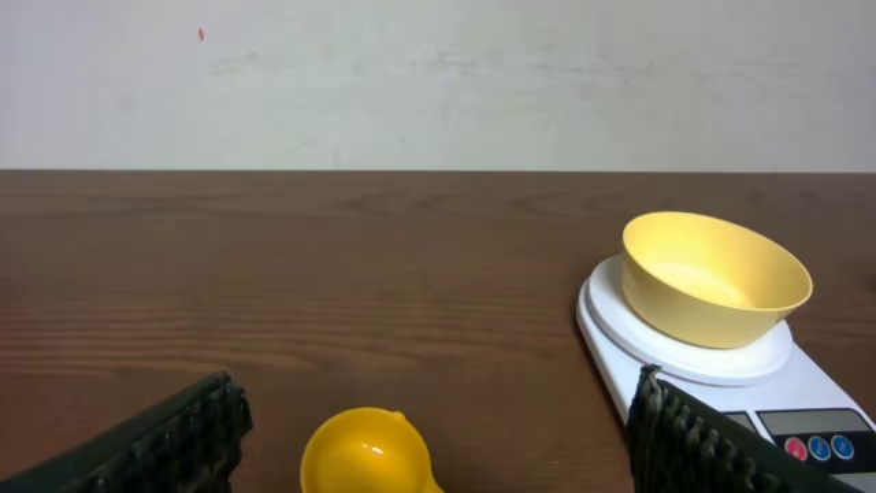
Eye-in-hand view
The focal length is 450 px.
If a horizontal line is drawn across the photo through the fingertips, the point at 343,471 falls below it.
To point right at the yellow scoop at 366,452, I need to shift 1.6 in to the left and 5.3 in down.
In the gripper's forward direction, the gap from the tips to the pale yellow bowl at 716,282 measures 8.8 in.
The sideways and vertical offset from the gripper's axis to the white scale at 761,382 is 8.2 in to the right and 5.2 in down.
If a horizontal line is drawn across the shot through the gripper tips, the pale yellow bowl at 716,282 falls above it.
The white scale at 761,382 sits 11.3 in from the gripper's fingertips.
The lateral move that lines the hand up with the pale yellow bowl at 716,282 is 8.4 in to the right.
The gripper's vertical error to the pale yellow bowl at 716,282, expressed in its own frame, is 4.0 in down.
